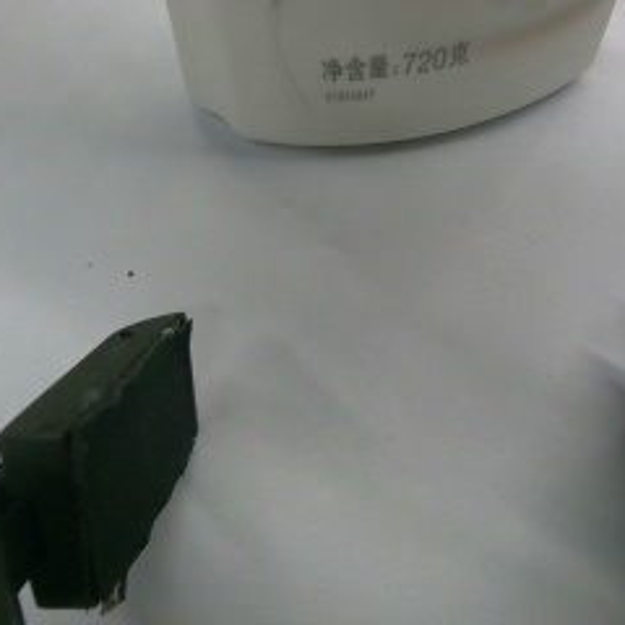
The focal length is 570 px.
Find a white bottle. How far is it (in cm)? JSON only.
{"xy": [321, 71], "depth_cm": 10.8}
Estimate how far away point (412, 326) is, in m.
0.111
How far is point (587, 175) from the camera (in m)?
0.127
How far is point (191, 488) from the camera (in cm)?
9.7
